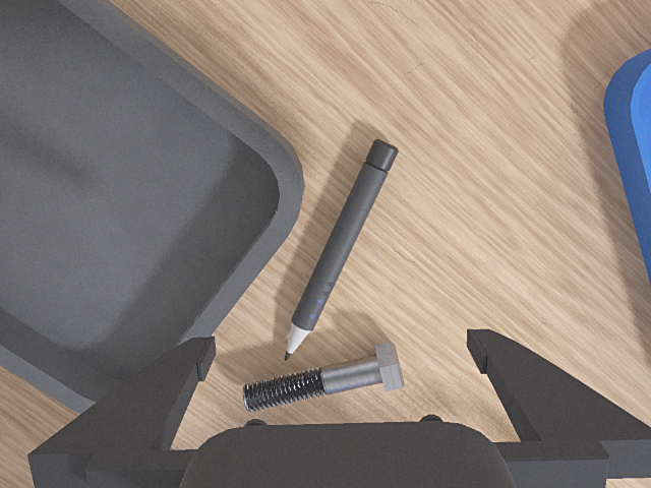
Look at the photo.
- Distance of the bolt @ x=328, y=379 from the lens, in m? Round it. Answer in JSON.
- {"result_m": 0.22}
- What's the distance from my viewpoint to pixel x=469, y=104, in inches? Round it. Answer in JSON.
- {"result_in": 8}
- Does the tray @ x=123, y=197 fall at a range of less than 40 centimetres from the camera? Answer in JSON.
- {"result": true}
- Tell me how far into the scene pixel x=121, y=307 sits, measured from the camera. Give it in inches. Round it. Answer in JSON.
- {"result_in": 9}
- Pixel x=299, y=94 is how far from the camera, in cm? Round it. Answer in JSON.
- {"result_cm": 20}
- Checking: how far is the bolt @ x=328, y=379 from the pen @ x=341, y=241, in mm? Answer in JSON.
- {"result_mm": 57}
